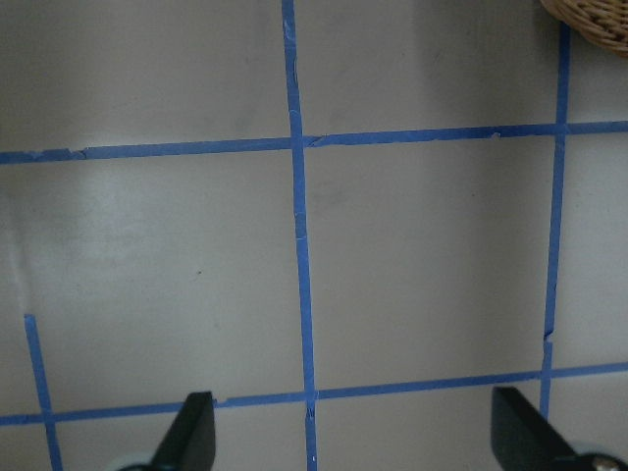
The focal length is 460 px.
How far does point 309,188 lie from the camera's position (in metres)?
0.399

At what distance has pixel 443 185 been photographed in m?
0.408

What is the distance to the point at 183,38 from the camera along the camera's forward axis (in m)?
0.365

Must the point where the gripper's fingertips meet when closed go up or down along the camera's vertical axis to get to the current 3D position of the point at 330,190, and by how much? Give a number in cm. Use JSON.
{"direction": "up", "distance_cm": 9.8}

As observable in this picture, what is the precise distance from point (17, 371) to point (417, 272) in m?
0.376

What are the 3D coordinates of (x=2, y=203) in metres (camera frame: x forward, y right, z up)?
(0.380, -0.262, 0.028)

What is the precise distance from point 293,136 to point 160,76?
0.118 m

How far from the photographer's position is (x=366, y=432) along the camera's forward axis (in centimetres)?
45.6

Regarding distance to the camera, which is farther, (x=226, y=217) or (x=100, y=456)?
(x=100, y=456)

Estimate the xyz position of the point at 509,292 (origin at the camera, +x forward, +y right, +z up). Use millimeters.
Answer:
(436, 186, -53)

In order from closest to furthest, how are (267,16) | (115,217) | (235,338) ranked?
(267,16)
(115,217)
(235,338)

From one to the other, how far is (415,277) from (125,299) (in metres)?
0.264

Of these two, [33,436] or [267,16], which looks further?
[33,436]

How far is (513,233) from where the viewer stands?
1.389ft

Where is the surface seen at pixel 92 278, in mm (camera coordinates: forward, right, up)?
(399, -195, -36)

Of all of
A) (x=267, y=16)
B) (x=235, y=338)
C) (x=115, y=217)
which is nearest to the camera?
(x=267, y=16)

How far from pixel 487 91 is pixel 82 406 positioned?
46.3 centimetres

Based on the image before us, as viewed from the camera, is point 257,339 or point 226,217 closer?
point 226,217

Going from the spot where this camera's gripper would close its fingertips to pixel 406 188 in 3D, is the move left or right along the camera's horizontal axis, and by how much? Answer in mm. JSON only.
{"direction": "right", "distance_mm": 69}

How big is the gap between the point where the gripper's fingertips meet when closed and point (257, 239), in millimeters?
258

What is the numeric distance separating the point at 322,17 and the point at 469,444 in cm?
43.4

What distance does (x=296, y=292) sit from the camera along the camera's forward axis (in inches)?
16.47

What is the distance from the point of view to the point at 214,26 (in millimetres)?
365

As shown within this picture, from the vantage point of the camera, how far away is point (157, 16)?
36.0 centimetres

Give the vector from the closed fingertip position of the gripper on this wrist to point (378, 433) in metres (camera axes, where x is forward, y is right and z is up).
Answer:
(0.297, 0.051, -0.139)

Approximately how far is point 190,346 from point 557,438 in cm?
35.8

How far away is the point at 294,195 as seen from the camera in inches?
15.71
